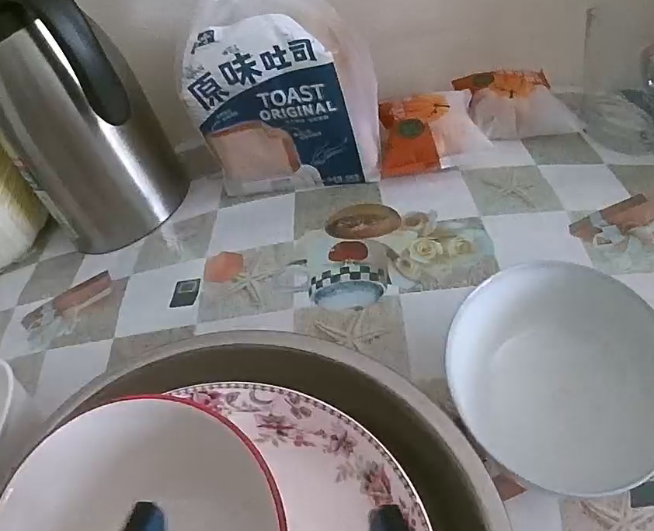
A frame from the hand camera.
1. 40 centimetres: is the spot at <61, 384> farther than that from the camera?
no
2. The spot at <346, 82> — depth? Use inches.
Maybe 12.5 inches.
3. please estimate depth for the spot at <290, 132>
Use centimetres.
Its depth is about 34.4 centimetres.
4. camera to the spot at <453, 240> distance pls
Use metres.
The spot at <453, 240> sits about 0.316 metres away.
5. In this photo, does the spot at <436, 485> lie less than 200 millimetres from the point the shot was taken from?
yes
